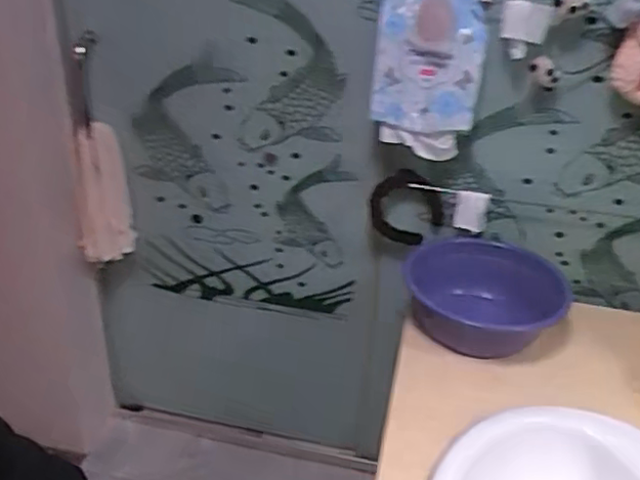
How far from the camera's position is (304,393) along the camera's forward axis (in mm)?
1857

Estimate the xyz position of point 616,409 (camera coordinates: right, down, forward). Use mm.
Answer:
(536, 307, 1129)

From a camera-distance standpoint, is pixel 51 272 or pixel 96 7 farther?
pixel 51 272

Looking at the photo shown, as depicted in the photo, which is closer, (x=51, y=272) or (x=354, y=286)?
(x=354, y=286)

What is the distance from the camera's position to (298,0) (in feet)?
4.48

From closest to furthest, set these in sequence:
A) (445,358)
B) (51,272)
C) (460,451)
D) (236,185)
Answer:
(460,451) < (445,358) < (236,185) < (51,272)

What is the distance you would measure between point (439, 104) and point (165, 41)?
64.8cm

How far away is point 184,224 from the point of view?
1655 millimetres

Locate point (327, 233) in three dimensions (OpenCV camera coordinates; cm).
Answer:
(1.8, -1.5, 155.9)

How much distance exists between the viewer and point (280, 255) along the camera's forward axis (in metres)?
1.63

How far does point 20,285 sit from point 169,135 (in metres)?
0.72

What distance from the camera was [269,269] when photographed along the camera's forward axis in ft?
5.41

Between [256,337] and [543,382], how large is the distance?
887mm

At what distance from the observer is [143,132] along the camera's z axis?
154.9 cm

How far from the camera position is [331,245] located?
1.57 metres

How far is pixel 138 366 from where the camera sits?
1.95 m

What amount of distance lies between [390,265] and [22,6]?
1.04 metres

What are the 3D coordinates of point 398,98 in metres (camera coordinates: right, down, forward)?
(0.155, -0.277, 1.242)

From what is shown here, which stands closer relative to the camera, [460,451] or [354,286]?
[460,451]

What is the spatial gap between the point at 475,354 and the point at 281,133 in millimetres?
655

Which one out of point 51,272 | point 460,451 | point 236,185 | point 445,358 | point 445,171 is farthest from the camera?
point 51,272

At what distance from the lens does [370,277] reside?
61.89 inches

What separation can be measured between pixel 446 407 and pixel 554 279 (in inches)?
18.08
